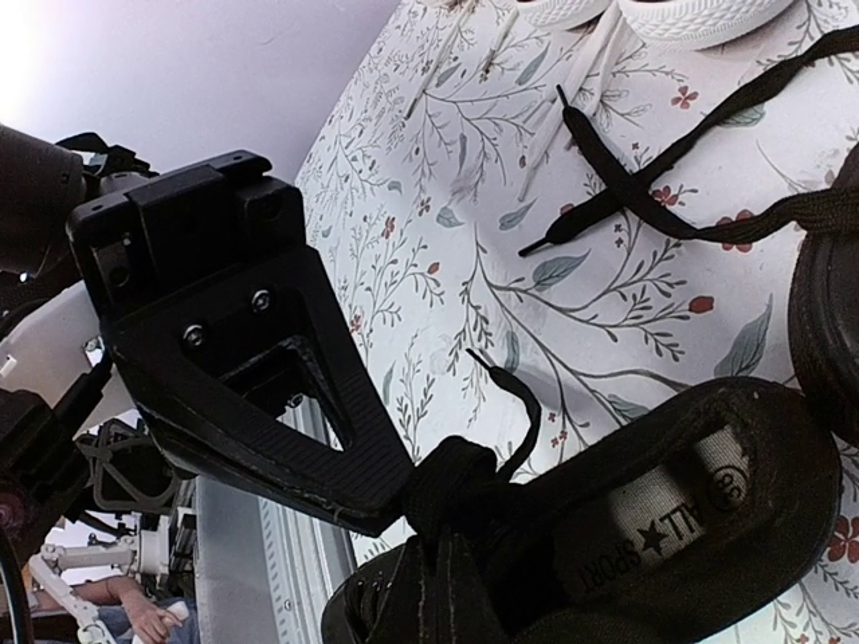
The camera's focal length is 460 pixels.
In this photo, which edge of the printed insole seen at 631,530 faces toward the knot seen at 458,470: left or right?

left

If you stood behind the lens, would the printed insole seen at 631,530 be on your right compared to the knot seen at 458,470?

yes

